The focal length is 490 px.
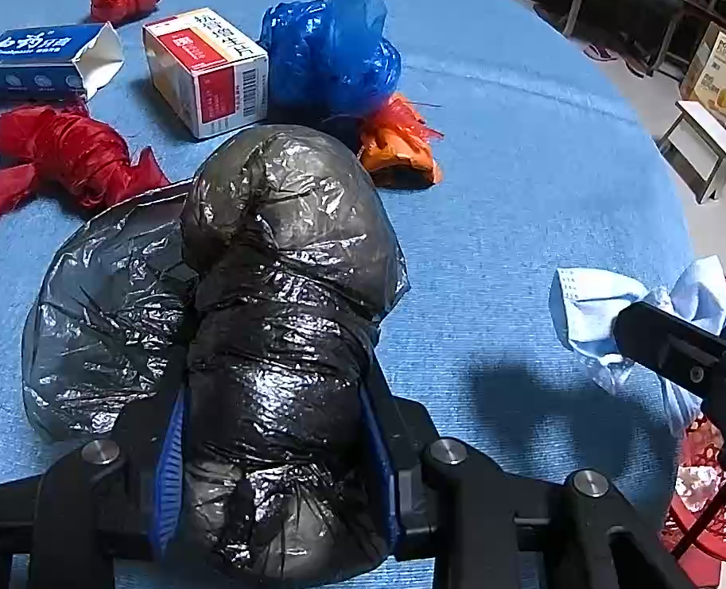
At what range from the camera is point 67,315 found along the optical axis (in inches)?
3.97

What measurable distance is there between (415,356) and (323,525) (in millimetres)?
119

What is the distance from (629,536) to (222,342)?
8.4 centimetres

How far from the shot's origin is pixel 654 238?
27.7 centimetres

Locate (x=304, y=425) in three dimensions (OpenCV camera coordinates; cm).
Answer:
(-1.1, 2.6, 9.4)

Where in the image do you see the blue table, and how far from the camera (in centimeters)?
(507, 136), 30.8 centimeters

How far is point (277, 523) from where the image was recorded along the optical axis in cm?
8.7

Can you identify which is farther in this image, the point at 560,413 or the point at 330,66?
the point at 330,66

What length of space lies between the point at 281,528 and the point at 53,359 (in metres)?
0.066

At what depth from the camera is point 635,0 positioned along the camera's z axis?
160.5cm

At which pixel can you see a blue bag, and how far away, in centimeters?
[332, 56], 22.3 centimeters

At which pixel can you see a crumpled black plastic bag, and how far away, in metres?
(285, 295), 0.102 metres

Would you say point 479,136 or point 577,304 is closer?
point 577,304

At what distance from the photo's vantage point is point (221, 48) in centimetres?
23.5

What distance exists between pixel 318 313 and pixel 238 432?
30 mm

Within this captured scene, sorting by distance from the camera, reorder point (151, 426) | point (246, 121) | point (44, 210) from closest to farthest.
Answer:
point (151, 426)
point (44, 210)
point (246, 121)

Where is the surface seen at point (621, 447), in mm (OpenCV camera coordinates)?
(120, 71, 194)

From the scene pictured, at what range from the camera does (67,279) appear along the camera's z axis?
0.341 feet

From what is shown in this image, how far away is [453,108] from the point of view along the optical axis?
316 millimetres

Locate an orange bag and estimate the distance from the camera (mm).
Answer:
(400, 152), 241 mm

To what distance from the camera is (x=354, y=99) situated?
229 mm

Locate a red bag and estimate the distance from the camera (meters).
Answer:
(70, 160), 0.192 meters
